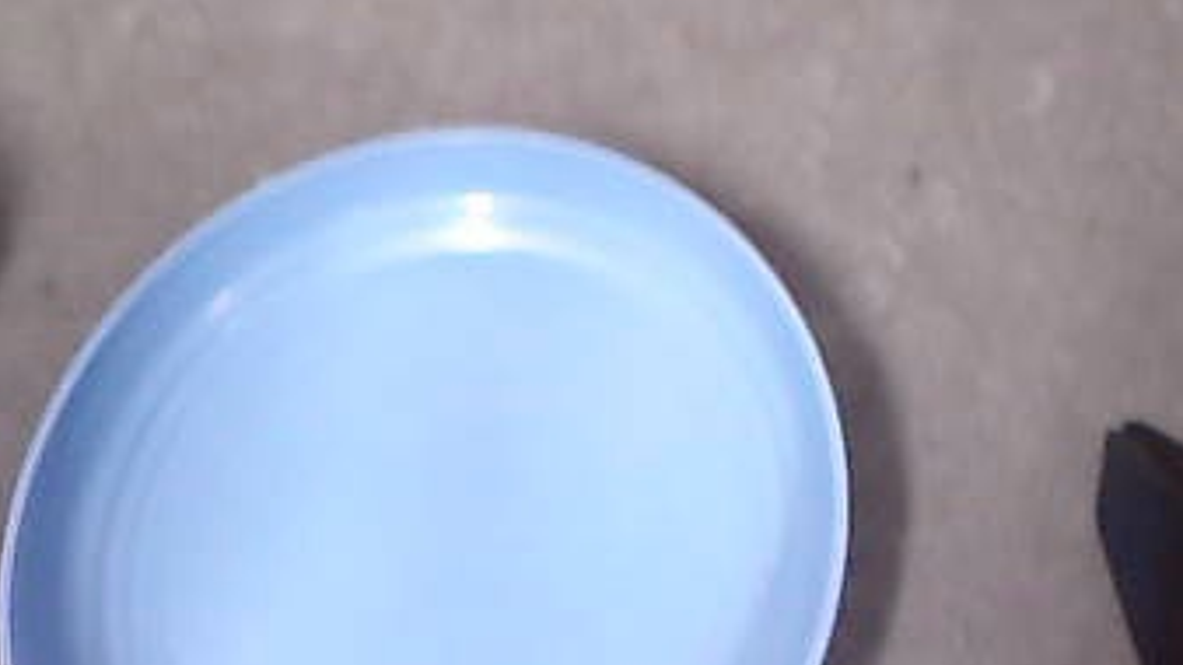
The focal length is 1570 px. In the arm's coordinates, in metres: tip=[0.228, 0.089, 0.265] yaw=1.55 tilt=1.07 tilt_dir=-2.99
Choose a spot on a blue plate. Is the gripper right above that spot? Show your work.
Blue plate: pixel (428, 540)
Spot straight below the gripper: below the picture
Offset right in the picture ≈ -0.093 m
Offset up in the picture ≈ 0.101 m
Picture right, in the arm's axes = (cos(yaw), sin(yaw)) = (cos(1.55), sin(1.55)) = (0.021, 1.000)
Picture up, in the arm's axes = (-sin(yaw), cos(yaw)) = (-1.000, 0.021)
Move = offset right × picture right + offset up × picture up = -0.093 × (0.021, 1.000) + 0.101 × (-1.000, 0.021) = (-0.103, -0.091) m
Target = tip + move = (0.228, 0.089) + (-0.103, -0.091) = (0.125, -0.002) m
Distance to move = √((-0.103)² + (-0.091)²) = 0.137 m
Lined up (within 0.02 m)? 0.137 ≥ 0.02, so no
